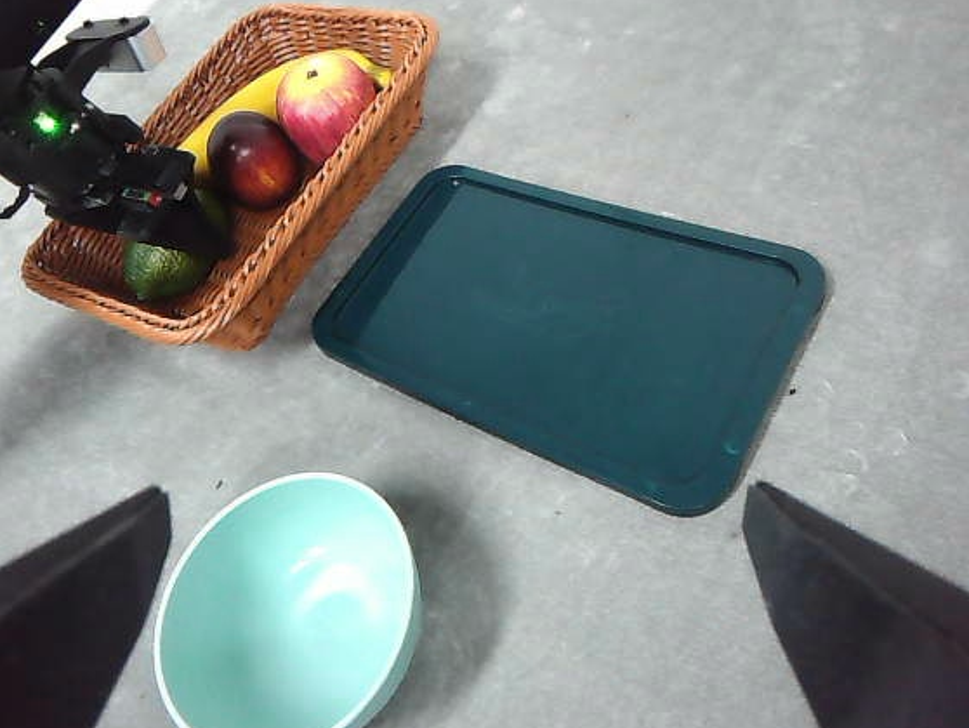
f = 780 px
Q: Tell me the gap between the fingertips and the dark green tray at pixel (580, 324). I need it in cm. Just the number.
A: 32.4
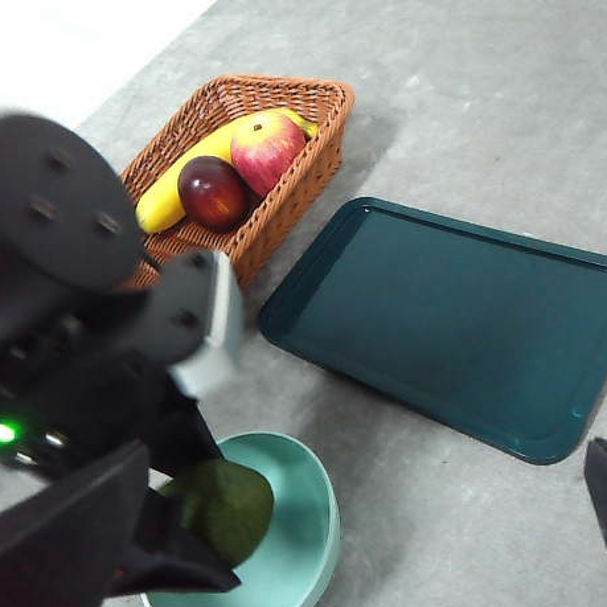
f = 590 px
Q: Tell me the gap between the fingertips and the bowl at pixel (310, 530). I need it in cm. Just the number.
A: 26.3
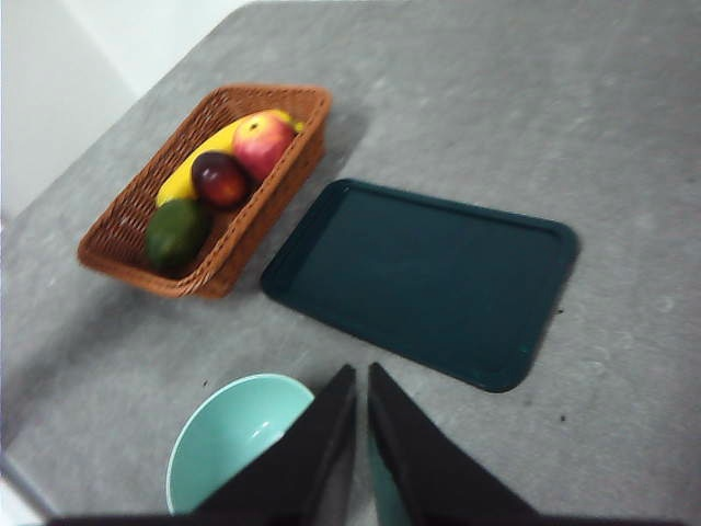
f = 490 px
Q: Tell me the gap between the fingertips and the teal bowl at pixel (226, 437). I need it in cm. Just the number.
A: 30.2
